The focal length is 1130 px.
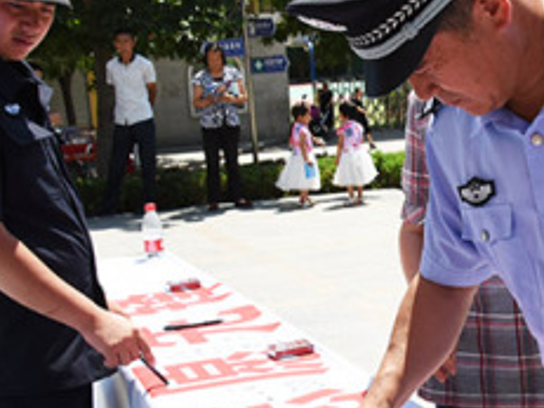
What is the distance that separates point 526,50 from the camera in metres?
1.82

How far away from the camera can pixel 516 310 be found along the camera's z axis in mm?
3054

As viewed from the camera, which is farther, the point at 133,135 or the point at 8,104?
the point at 133,135

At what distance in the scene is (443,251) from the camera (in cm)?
223

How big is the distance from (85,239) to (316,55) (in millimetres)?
27008

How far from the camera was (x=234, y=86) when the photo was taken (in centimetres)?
1285

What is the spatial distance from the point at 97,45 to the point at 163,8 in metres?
1.01

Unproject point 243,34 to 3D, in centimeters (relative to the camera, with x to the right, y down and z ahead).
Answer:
(-36, -224, 1513)

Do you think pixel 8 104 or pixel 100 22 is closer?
pixel 8 104

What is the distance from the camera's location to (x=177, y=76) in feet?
83.8

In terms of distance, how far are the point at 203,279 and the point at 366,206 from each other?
799cm

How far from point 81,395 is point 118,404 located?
569 mm

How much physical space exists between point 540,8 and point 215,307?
2.56 meters

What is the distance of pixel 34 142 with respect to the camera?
2.82 m

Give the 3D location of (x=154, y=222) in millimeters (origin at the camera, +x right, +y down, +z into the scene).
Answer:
(-530, 87, 5240)

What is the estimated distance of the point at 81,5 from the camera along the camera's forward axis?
1445 centimetres

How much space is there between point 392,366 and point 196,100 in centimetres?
1065

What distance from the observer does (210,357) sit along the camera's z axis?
3.49 metres

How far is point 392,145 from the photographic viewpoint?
18915mm

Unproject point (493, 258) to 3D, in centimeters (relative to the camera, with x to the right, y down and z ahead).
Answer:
(41, 10, 205)
